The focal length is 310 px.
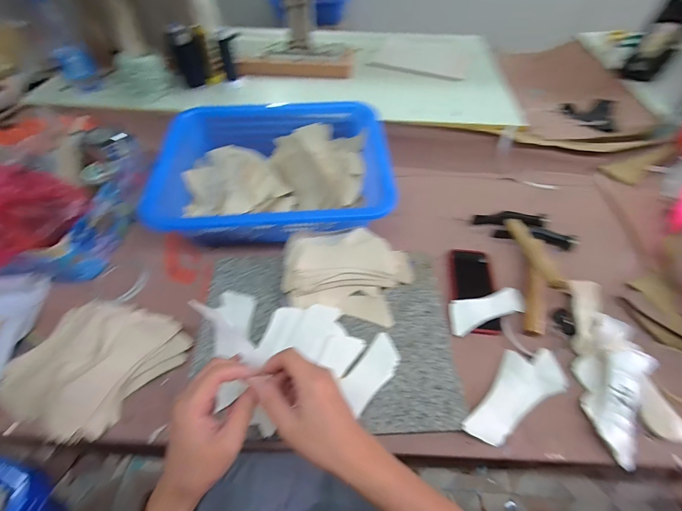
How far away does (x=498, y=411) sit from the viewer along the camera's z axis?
0.437 metres

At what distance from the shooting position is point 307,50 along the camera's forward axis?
0.861 m

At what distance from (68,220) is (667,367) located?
38.42 inches

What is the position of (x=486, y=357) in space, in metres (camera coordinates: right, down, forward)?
(0.230, 0.162, 0.494)

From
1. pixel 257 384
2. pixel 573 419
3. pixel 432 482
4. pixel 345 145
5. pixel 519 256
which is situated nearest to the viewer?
pixel 257 384

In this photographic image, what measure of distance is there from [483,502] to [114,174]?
1.279 m

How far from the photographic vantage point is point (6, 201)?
488 mm

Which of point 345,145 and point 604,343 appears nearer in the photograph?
point 604,343

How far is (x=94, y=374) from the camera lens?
0.451 m

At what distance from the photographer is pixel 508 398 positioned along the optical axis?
1.464ft

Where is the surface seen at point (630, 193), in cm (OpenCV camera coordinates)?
(63.8, -13.5, 68.9)

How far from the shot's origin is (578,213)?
677mm

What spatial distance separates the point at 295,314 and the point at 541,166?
69.1cm

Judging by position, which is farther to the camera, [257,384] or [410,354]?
[410,354]

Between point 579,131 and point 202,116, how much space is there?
0.885 metres

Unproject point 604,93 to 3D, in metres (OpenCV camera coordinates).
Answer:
(0.730, -0.450, 0.868)

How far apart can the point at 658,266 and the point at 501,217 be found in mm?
285

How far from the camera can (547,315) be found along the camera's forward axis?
1.713ft

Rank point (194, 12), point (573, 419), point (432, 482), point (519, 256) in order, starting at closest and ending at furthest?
1. point (573, 419)
2. point (519, 256)
3. point (194, 12)
4. point (432, 482)

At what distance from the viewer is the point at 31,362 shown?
17.63 inches

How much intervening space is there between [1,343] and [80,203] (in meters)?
0.251

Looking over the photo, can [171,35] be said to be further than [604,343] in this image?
Yes

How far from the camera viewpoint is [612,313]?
1.835ft
